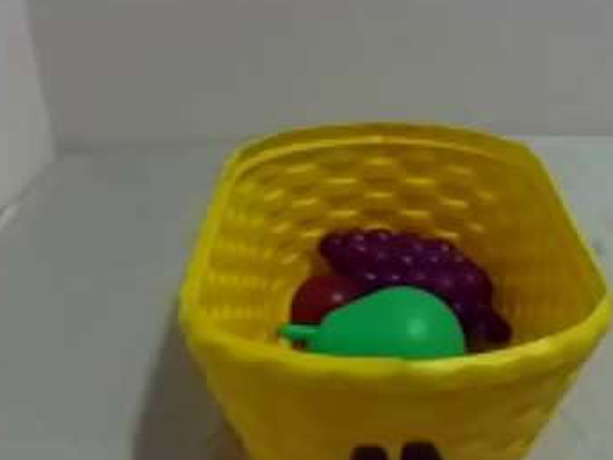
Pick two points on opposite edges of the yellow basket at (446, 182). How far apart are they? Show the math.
True size: about 17.6 cm
Opposite edges: (181, 318), (610, 303)
Size in the image = sqrt((610 - 181)^2 + (318 - 303)^2) = 429 px
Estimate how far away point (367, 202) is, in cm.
44.5
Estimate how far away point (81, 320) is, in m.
0.45
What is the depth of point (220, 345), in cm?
25.7
